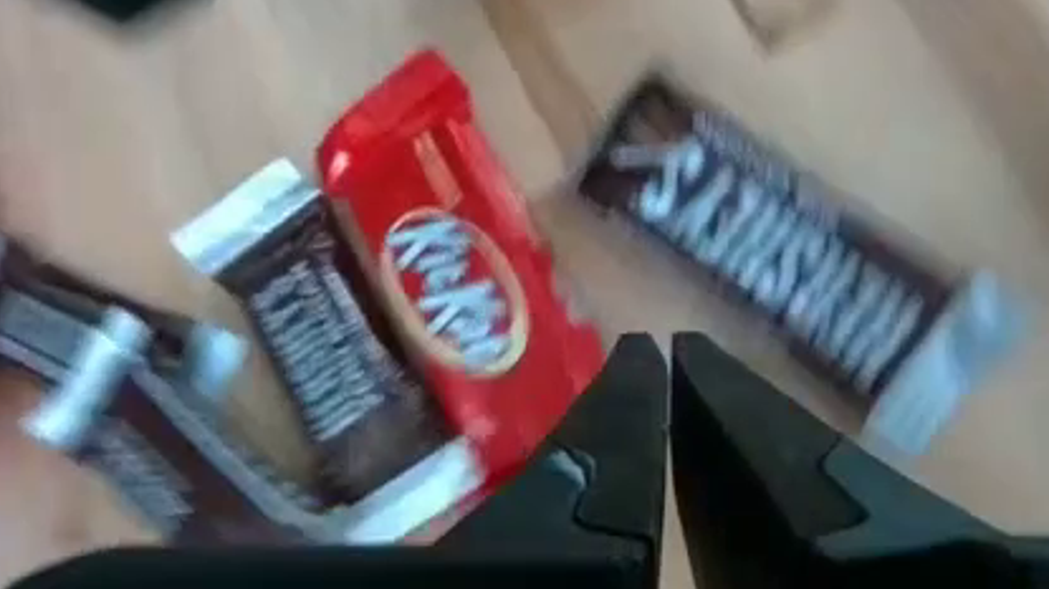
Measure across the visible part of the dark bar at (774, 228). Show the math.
True size ≈ 8.0 cm
Edge pixels: (620, 102), (969, 389)
Size in pixels = √((969 - 620)² + (389 - 102)²) = 452 px
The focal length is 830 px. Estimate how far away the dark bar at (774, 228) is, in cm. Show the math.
Depth = focal length × true size / size in pixels = 830 × 8.0 / 452 = 14.7 cm
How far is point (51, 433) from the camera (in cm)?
17.4
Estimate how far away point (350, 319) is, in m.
0.163
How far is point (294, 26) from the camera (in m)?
0.186
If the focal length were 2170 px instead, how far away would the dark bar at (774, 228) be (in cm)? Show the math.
Depth = focal length × true size / size in pixels = 2170 × 8.0 / 452 = 38.4 cm
